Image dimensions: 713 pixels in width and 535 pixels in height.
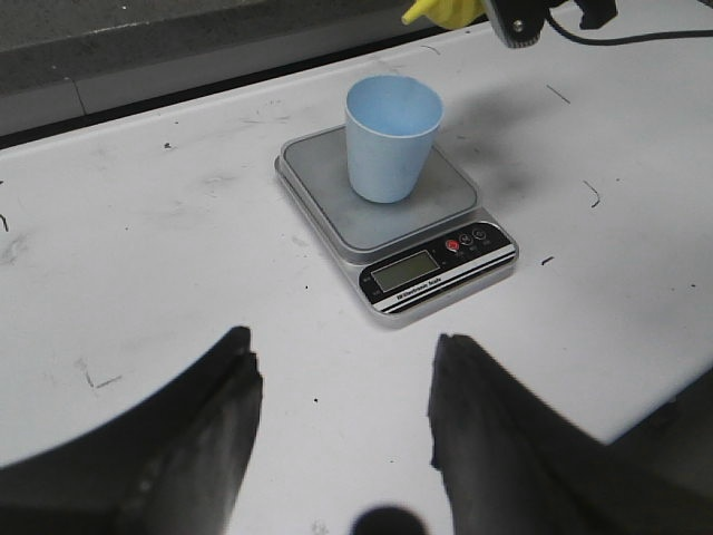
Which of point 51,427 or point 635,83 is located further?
point 635,83

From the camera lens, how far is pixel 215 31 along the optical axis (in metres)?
0.54

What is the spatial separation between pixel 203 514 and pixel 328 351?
12.97 inches

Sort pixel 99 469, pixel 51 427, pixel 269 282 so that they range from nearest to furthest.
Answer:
pixel 99 469 < pixel 51 427 < pixel 269 282

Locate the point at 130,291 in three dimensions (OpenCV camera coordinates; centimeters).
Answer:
(-17.7, 3.8, 43.0)

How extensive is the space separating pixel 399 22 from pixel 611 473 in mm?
681

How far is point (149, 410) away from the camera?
79mm

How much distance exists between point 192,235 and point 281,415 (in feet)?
0.59

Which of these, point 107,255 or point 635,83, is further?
point 635,83

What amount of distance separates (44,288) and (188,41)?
0.880 ft

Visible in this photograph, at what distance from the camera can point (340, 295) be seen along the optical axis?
441 millimetres

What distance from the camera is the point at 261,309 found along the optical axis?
1.404 ft

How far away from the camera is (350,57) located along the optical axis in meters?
0.68

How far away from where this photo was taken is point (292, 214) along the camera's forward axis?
49.5cm

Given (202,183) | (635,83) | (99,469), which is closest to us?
(99,469)

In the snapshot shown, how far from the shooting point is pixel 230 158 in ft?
1.76

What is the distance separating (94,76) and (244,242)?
221 mm

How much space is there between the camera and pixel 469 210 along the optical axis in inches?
18.37

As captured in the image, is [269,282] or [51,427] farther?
[269,282]

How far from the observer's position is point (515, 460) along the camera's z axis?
0.258ft

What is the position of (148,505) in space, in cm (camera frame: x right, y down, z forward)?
(-2.3, 3.0, 6.2)

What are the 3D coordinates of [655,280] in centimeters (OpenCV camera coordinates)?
(25.9, 3.3, 47.8)

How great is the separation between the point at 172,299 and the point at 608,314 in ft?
1.15
